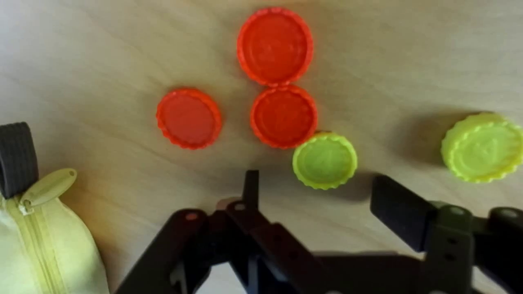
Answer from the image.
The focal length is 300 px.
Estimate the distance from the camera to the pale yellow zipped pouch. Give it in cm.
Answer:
17 cm
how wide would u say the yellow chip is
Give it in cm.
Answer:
3 cm
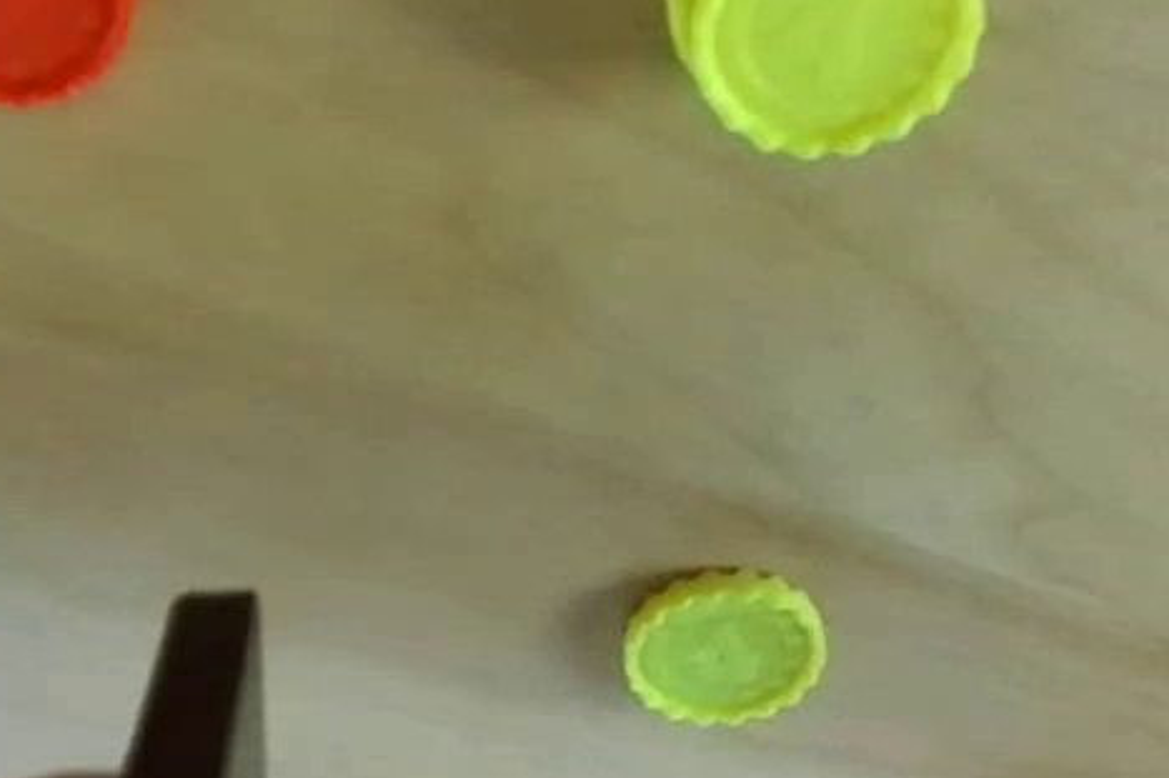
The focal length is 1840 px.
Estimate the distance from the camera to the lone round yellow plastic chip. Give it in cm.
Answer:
30 cm
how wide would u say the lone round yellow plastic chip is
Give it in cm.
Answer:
3 cm
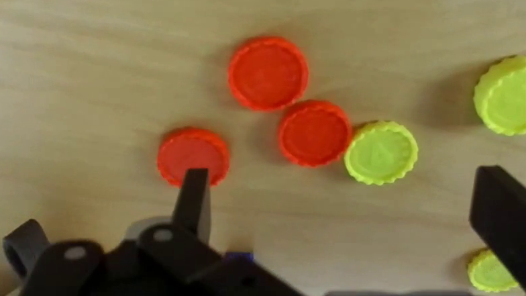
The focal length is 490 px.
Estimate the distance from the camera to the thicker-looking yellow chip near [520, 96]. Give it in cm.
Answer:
20 cm
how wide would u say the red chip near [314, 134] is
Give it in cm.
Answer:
3 cm
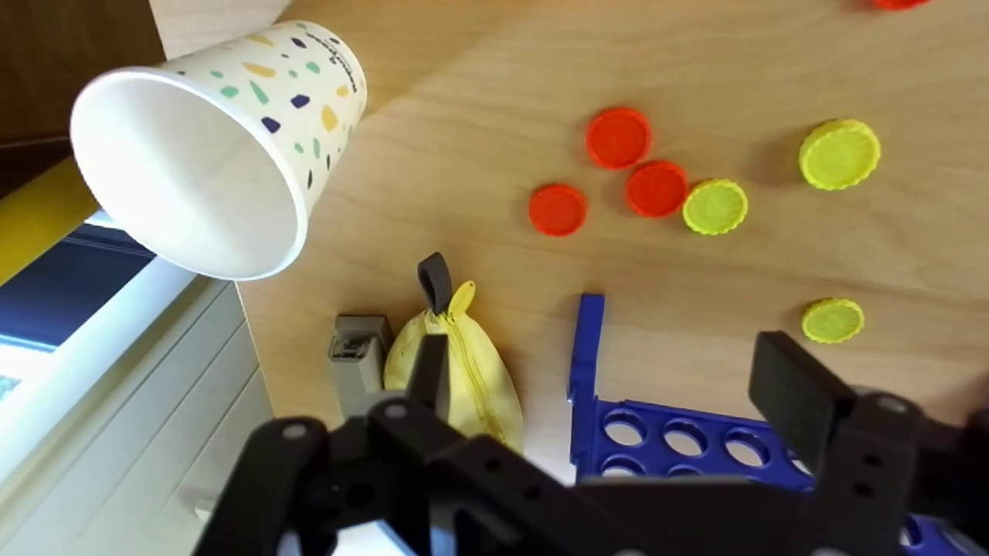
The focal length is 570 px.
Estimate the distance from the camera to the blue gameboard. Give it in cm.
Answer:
33 cm
